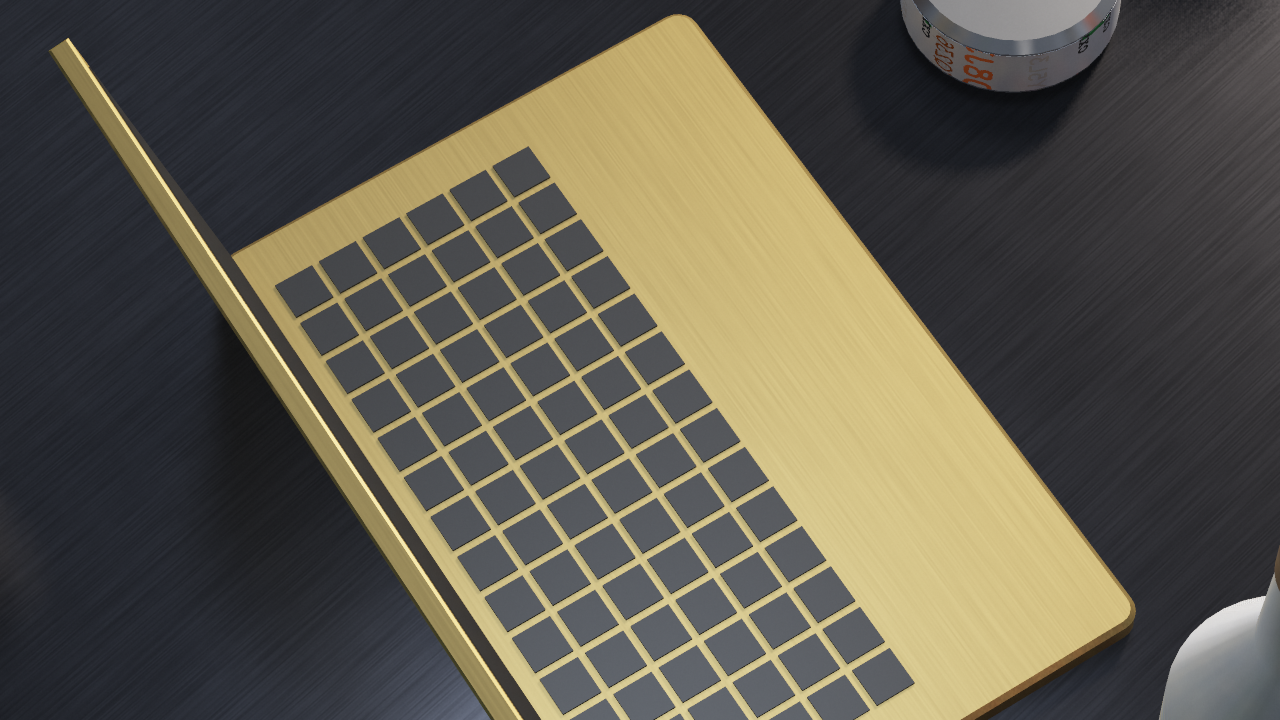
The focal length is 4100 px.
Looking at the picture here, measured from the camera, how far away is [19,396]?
1.529 m

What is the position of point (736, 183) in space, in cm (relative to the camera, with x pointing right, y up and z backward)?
(3.6, 6.7, -154.9)

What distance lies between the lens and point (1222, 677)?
4.020 ft

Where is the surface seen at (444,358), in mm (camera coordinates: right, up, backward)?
(-72, 1, -1518)

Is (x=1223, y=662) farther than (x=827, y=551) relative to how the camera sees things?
No

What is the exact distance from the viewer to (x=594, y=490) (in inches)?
58.68

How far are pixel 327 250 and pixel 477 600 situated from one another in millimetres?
156

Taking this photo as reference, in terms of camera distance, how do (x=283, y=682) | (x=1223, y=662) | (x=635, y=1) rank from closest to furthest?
(x=1223, y=662) → (x=283, y=682) → (x=635, y=1)

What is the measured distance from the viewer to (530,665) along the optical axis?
145.8 centimetres

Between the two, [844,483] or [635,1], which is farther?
[635,1]

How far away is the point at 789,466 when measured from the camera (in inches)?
58.76

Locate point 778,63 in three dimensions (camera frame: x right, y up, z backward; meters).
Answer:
(0.054, 0.115, -1.587)

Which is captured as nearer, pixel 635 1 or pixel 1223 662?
pixel 1223 662

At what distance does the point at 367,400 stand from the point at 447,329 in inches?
1.61

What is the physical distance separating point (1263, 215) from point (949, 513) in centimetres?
17.9

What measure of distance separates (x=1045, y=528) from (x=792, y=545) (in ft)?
0.300

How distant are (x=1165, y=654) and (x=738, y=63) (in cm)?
29.2

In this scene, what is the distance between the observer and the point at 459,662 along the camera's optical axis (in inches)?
49.66

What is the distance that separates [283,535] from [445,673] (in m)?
0.082

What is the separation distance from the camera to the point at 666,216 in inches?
60.75

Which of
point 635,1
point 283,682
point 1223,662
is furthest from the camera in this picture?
point 635,1

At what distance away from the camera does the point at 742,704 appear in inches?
57.06

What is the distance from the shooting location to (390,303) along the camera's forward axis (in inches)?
60.15
